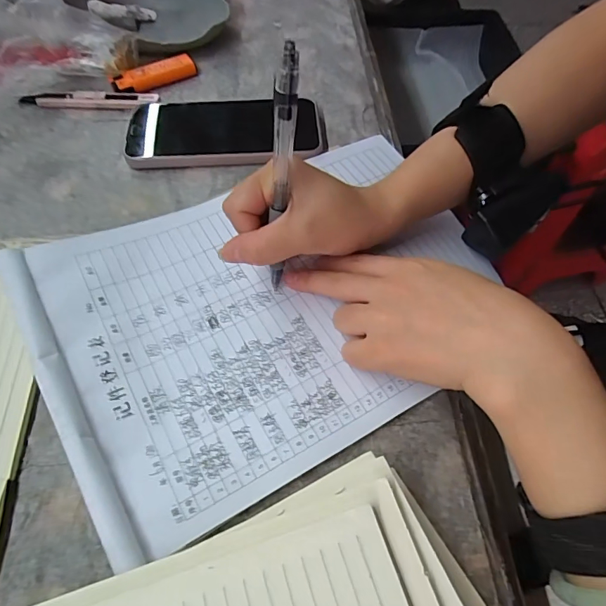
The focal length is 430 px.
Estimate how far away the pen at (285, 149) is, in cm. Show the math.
Opposite edges: (288, 40), (278, 289)
Physical size across the view ~ 13.9 cm
Size in pixels = sqrt((288 - 278)**2 + (289 - 40)**2) = 249 px
Depth = focal length * physical size / size in pixels = 430 * 13.9 / 249 = 24.0 cm
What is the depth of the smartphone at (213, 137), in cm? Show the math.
Opposite edges: (125, 137), (325, 130)
Physical size across the view ~ 17.1 cm
Size in pixels = sqrt((325 - 125)**2 + (137 - 130)**2) = 200 px
Depth = focal length * physical size / size in pixels = 430 * 17.1 / 200 = 36.8 cm
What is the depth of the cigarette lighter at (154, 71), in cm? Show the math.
Opposite edges: (114, 89), (195, 63)
Physical size across the view ~ 8.0 cm
Size in pixels = sqrt((195 - 114)**2 + (89 - 63)**2) = 85 px
Depth = focal length * physical size / size in pixels = 430 * 8.0 / 85 = 40.5 cm
